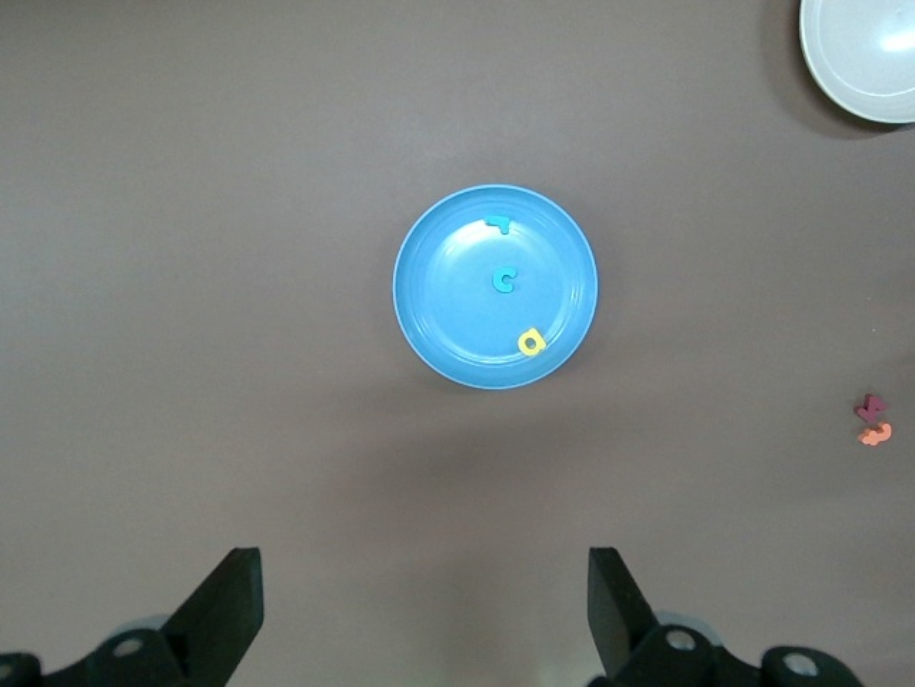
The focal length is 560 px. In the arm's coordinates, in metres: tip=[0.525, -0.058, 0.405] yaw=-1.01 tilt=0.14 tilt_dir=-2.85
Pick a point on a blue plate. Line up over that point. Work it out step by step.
Blue plate: at (451, 308)
Where the gripper would land: (465, 323)
Gap right in the image ≈ -0.014 m
Gap up in the image ≈ 0.015 m
Image right, in the arm's axes = (cos(yaw), sin(yaw)) = (cos(-1.01), sin(-1.01)) = (0.532, -0.847)
Image up, in the arm's axes = (-sin(yaw), cos(yaw)) = (0.847, 0.532)
Move = gap right * image right + gap up * image up = -0.014 * (0.532, -0.847) + 0.015 * (0.847, 0.532) = (0.005, 0.020) m
Target = tip + move = (0.525, -0.058) + (0.005, 0.020) = (0.530, -0.038) m
Length of the move = sqrt(0.005^2 + 0.020^2) = 0.021 m
Lined up before moving (within 0.02 m)? 0.021 >= 0.02, so no
